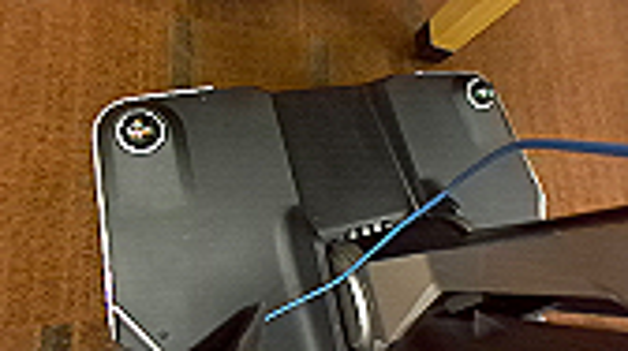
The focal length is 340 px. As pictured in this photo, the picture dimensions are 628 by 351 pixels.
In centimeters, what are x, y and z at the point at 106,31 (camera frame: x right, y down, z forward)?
(-42.6, -29.7, 69.8)

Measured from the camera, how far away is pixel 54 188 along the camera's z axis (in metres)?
0.618

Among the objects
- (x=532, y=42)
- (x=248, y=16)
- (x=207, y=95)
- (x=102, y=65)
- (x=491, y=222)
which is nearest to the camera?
(x=207, y=95)

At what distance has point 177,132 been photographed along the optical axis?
42.7cm

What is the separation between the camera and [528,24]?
3.733 feet

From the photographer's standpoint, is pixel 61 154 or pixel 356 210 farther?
pixel 61 154

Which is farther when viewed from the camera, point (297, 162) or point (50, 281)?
point (50, 281)

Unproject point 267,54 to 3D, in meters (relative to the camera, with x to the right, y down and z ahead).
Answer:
(-0.110, -0.289, 0.805)

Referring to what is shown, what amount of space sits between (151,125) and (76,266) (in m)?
0.372

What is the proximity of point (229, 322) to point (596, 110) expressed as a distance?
1457mm

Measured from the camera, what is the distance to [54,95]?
0.646 m

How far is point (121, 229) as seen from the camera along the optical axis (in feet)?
1.246

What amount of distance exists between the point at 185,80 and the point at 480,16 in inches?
27.04

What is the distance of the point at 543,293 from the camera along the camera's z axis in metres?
0.188

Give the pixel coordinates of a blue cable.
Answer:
[390,233]

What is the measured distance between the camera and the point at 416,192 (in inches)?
20.00

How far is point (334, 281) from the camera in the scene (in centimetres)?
34.2

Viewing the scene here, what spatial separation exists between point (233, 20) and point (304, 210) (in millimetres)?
559
